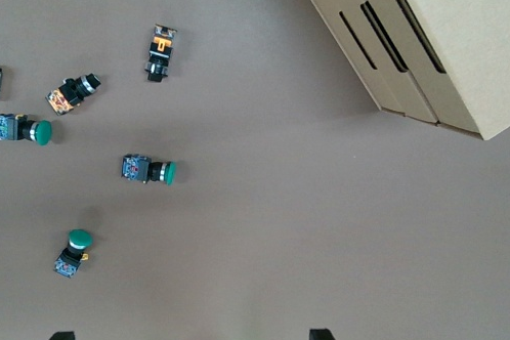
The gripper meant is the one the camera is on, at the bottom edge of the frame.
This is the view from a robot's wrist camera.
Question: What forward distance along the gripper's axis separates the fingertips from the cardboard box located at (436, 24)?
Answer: 19.8cm

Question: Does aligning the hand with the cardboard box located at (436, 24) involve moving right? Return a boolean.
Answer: true

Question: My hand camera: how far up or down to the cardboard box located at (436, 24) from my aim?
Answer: up: 18.4cm

